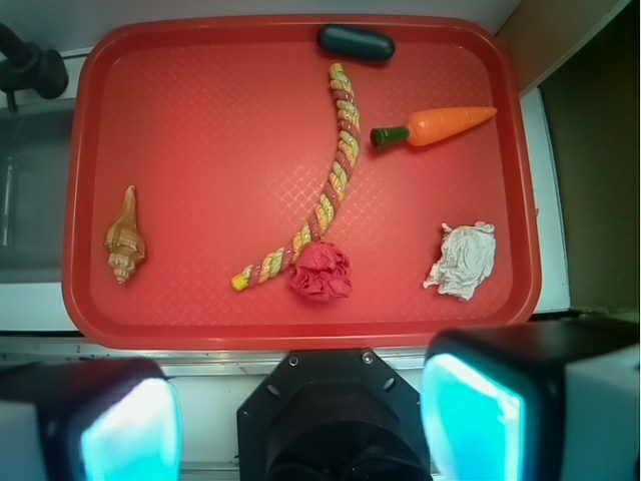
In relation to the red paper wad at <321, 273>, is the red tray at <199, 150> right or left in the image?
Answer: left
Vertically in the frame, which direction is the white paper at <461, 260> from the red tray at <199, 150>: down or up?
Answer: down
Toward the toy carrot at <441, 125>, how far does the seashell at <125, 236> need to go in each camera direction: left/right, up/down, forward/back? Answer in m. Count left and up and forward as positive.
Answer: -0.270, +0.097, +0.011
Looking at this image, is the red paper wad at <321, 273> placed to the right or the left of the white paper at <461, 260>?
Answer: left
